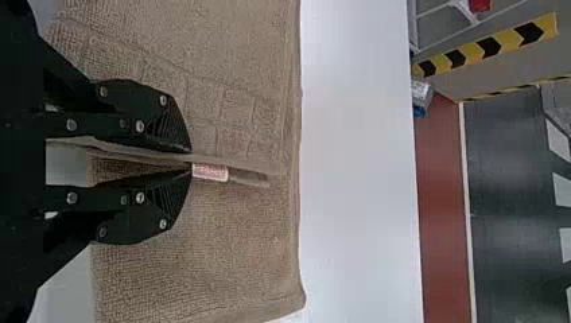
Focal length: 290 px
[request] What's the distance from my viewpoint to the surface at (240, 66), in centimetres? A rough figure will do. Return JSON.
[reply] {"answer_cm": 25}
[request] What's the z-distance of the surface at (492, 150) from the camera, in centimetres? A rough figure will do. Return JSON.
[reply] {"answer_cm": 317}
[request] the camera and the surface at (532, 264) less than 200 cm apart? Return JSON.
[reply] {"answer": false}
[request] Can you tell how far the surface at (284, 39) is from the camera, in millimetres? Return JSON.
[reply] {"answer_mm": 281}
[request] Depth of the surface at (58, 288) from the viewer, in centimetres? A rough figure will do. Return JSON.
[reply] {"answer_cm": 17}
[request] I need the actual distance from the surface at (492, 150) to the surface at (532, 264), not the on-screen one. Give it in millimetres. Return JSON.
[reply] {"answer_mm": 1785}
